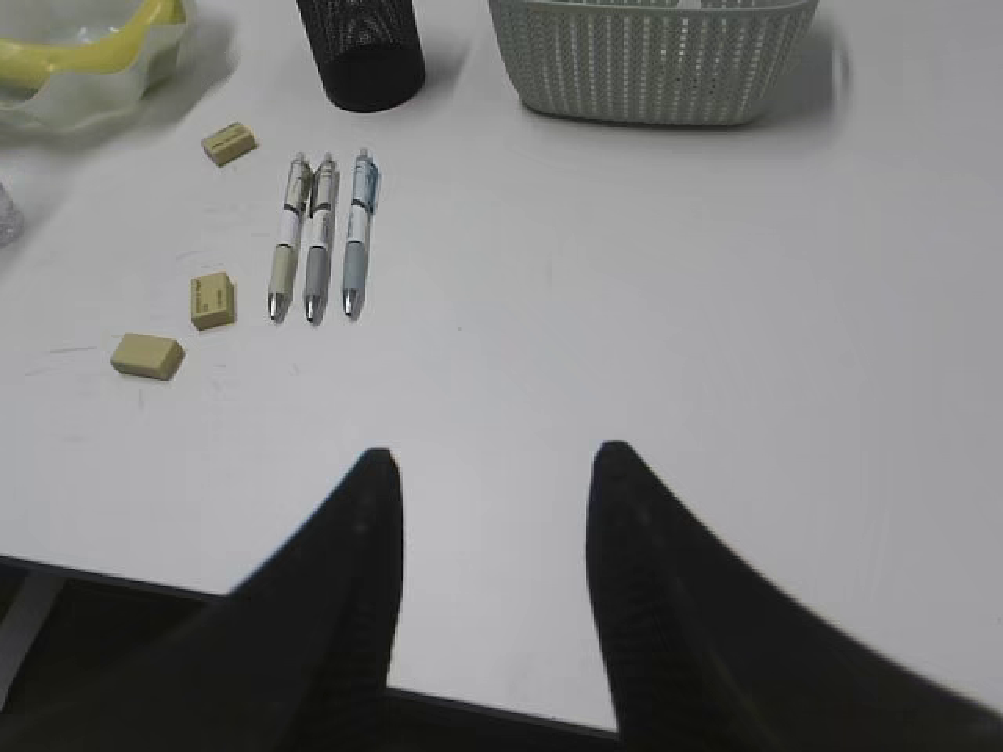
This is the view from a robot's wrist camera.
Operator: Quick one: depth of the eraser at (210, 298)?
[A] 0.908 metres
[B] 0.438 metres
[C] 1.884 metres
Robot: B
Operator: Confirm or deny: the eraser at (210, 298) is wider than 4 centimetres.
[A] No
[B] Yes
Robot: A
